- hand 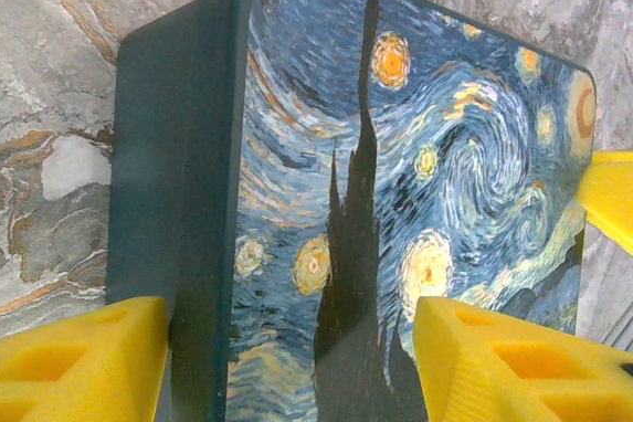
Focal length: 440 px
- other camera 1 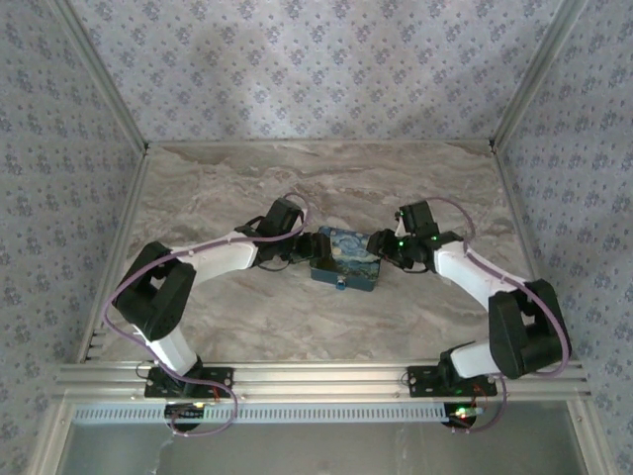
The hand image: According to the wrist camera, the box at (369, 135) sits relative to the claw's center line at 3.6 centimeters up.
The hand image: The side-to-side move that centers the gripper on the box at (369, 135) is 1.7 centimeters right.
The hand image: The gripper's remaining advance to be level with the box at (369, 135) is 1.8 centimeters.
